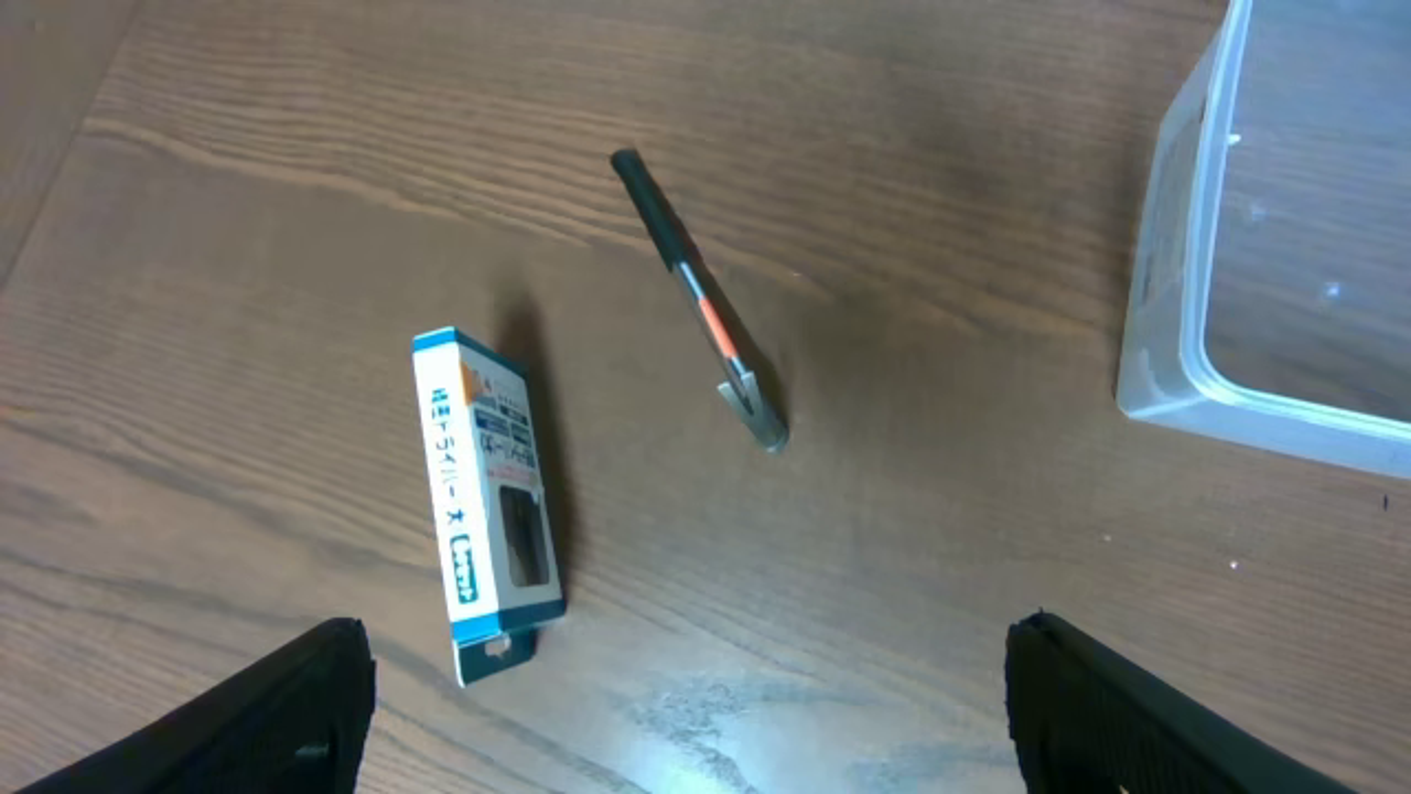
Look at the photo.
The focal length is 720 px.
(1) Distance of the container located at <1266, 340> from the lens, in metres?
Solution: approximately 0.335 m
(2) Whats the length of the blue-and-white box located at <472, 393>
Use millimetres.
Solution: approximately 155 mm
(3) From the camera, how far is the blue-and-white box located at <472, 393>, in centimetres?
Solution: approximately 31.2 cm
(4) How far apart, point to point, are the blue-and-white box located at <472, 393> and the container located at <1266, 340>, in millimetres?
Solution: approximately 368 mm
